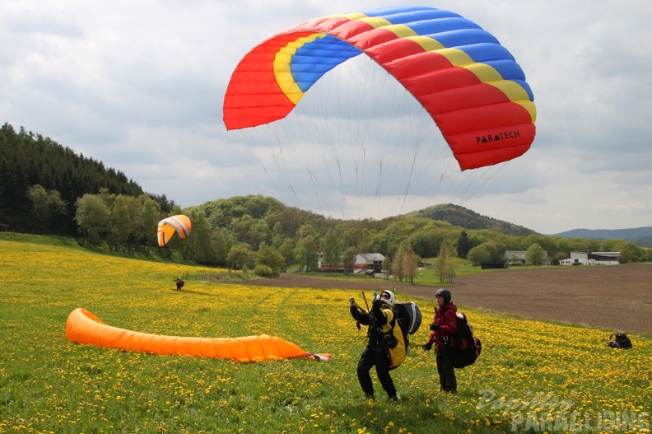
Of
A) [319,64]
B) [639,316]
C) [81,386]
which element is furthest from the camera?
[639,316]

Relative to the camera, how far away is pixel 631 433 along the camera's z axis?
6.96m

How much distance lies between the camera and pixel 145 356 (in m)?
12.7

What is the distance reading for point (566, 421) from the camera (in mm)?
7609

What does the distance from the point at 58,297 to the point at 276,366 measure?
68.1 ft

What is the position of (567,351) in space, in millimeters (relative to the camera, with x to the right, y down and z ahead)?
(7787, 4325, 16453)

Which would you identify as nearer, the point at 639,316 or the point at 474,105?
the point at 474,105

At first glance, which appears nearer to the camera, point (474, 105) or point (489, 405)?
point (489, 405)

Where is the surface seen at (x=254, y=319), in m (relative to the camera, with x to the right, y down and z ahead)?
(-3.21, 4.60, 23.02)

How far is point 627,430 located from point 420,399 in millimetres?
3039

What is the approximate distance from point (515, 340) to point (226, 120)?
13.0 meters

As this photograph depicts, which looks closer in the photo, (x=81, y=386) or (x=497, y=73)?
(x=81, y=386)

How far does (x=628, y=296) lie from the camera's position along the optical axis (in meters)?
48.2

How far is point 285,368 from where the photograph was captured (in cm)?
1145

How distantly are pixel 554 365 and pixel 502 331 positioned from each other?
791cm

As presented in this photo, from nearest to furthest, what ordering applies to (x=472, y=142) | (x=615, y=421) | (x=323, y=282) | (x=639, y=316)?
(x=615, y=421)
(x=472, y=142)
(x=639, y=316)
(x=323, y=282)

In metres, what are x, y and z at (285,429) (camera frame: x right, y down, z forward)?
(-0.60, 3.11, 7.47)

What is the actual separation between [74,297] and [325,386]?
75.2 ft

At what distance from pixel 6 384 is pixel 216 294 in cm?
2747

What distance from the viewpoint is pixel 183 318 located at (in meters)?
22.3

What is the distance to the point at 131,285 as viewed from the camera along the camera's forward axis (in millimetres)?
38625

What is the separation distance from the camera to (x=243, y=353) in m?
12.8

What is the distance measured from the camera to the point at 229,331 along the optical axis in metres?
18.7
